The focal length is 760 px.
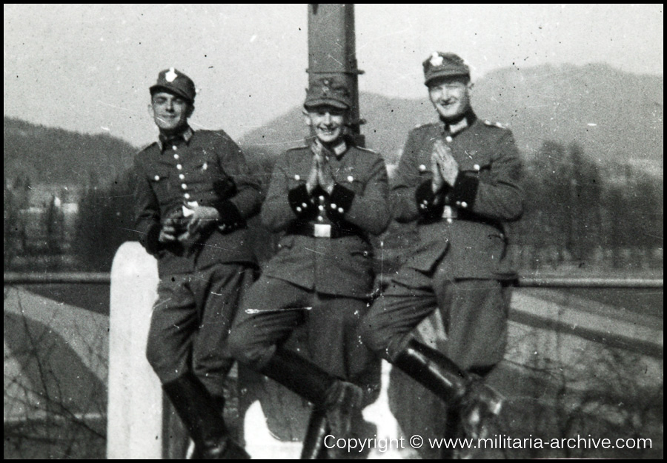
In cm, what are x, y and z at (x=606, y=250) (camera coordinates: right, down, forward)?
(155, 11, 432)

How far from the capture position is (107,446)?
13.2 ft

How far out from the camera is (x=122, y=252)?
13.0 feet

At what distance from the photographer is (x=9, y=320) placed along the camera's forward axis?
14.2ft

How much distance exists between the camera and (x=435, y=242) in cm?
363

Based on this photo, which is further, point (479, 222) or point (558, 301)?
point (558, 301)

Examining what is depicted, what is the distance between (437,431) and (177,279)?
4.91 ft

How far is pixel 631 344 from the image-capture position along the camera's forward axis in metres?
4.17

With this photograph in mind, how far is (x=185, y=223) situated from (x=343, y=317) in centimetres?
94

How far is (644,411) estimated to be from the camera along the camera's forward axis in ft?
13.1

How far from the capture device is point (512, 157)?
3605 mm

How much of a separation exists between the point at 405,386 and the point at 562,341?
0.97m

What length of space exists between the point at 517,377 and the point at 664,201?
1282 millimetres

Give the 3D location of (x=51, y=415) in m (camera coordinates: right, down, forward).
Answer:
(-1.56, 1.02, 4.20)

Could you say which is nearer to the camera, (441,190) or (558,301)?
(441,190)

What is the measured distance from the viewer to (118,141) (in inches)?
164

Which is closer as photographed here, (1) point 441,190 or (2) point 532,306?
(1) point 441,190

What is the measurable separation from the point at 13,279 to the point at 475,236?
8.23 feet

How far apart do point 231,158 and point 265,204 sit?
35 cm

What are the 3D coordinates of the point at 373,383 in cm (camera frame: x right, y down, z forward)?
(20, 75, 374)

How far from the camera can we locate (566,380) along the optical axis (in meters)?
4.08
